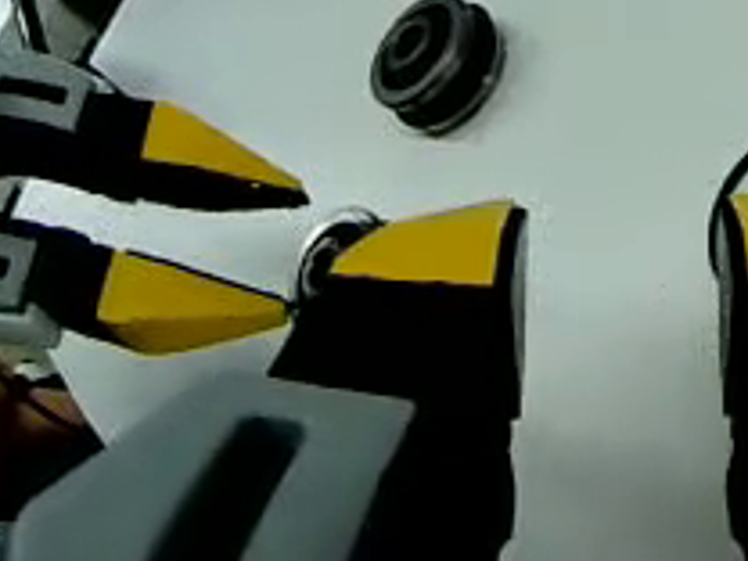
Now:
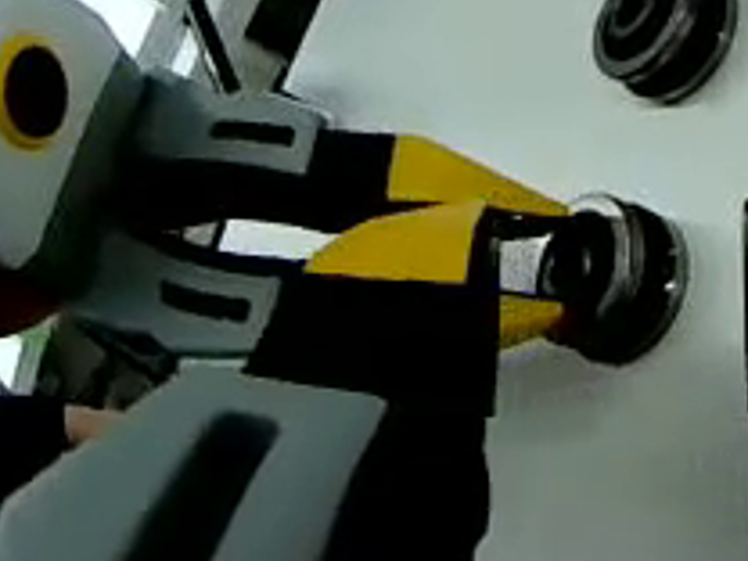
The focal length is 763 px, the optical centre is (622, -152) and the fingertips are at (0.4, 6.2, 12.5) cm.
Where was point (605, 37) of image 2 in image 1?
[382, 67]
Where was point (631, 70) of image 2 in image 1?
[401, 100]
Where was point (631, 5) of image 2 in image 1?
[408, 40]
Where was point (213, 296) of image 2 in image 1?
out of view
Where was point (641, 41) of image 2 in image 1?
[413, 75]
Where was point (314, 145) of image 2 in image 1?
[83, 106]
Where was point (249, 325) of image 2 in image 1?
[8, 281]
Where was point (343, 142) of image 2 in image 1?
[109, 104]
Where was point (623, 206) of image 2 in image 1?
[380, 221]
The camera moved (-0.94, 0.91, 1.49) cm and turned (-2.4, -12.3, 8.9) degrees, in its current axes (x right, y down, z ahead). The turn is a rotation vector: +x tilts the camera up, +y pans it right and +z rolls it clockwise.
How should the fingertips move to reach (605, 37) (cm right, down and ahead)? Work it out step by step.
In image 1: (382, 67)
Lens distortion: too large to triangulate
Depth by eye ≈ 21.9 cm
Right of the camera ≈ -0.5 cm
Down from the camera ≈ 5.6 cm
From the fingertips = (right, down, depth) - fingertips = (-0.5, 5.6, 21.9) - (0.4, 6.2, 12.5) = (-0.9, -0.6, 9.4) cm
Would the fingertips close on that exact spot? no
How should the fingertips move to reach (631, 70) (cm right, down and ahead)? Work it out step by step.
In image 1: (401, 100)
Lens distortion: too large to triangulate
Depth by eye ≈ 19.9 cm
Right of the camera ≈ 0.2 cm
Down from the camera ≈ 6.0 cm
From the fingertips = (right, down, depth) - fingertips = (0.2, 6.0, 19.9) - (0.4, 6.2, 12.5) = (-0.2, -0.2, 7.4) cm
Would the fingertips close on that exact spot? no
